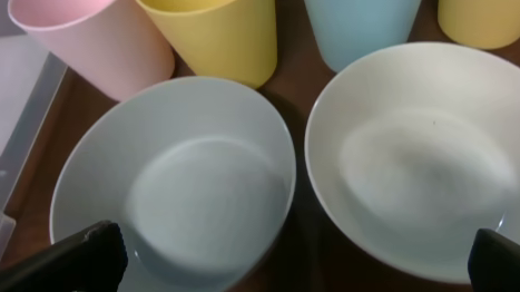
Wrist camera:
To shove the pink cup toward the middle of the image, which side of it do you press on, right or left?
Options: left | right
Answer: left
If you stood behind the camera looking the way it points, which hand would be on the side of the pink cup: right or left?
Options: right | left
Answer: left
